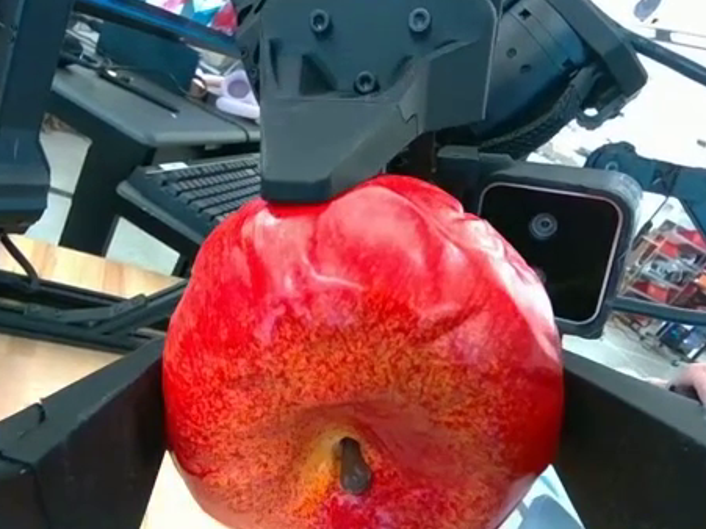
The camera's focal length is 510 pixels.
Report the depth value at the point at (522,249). Maybe 6.7 inches.
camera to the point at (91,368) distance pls Depth: 17.8 inches.
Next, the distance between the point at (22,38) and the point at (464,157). About 13.4 inches apart.
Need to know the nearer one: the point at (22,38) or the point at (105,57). That's the point at (22,38).
